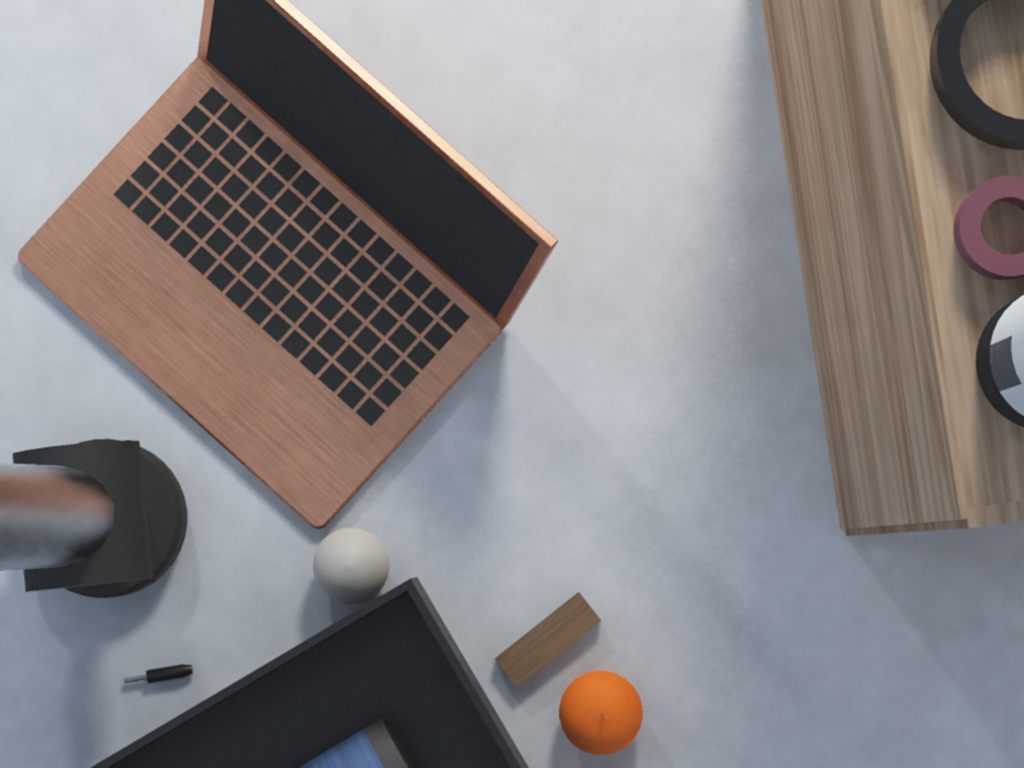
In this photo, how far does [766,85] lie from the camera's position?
1.831 metres

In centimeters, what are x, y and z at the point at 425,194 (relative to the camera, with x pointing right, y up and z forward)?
(-6.2, 13.5, 170.9)

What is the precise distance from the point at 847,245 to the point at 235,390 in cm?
49.3

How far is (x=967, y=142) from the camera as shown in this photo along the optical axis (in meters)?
1.333

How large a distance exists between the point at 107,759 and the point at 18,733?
149 millimetres

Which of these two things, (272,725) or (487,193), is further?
(272,725)

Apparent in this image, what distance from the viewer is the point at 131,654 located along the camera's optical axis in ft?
5.907

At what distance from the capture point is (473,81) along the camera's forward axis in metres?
1.832

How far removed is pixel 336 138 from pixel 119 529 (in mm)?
326

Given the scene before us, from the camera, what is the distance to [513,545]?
1806 millimetres

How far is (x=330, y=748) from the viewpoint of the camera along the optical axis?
5.880 ft

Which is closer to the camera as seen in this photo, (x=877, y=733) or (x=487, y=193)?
(x=487, y=193)

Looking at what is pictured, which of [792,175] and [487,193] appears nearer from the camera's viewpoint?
[487,193]

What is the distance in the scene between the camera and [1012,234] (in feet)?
4.361

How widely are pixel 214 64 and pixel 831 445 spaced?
1.787 feet

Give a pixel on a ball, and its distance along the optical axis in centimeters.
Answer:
[351,565], 174.8 centimeters

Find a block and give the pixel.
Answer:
(548, 639)

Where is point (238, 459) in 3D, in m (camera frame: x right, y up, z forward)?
(-0.205, -0.057, 1.800)

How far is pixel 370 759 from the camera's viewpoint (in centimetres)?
173.6
